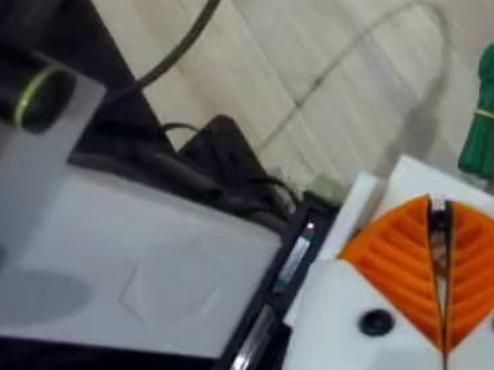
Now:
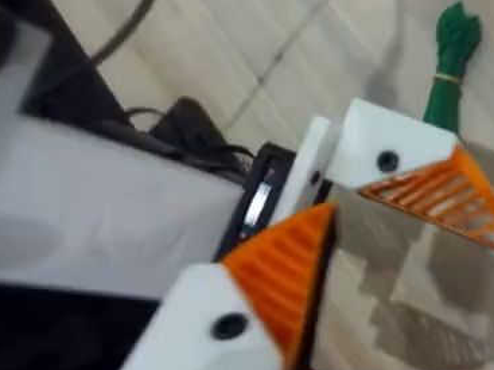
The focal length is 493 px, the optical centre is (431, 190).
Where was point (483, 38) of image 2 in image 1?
out of view
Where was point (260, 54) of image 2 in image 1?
[298, 77]
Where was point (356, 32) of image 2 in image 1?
[397, 63]
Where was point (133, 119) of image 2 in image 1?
[170, 132]
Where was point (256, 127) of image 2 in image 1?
[291, 150]
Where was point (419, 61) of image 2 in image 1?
[460, 92]
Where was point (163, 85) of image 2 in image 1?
[201, 102]
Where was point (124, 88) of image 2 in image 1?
[163, 103]
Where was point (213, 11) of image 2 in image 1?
[256, 33]
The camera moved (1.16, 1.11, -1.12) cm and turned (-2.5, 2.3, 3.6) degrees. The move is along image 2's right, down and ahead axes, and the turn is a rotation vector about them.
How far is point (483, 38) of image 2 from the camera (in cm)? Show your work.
In image 1: out of view, so can't triangulate
Estimated depth ≈ 37.9 cm
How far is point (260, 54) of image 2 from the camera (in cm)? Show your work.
In image 1: (298, 77)
Lens distortion: small
Without the rotation = (298, 77) rotated by (2.5, -2.3, -3.6) degrees = (267, 62)
Parallax in y = 62 − 54 = 8 px, too small to triangulate
Estimated depth ≈ 43.2 cm
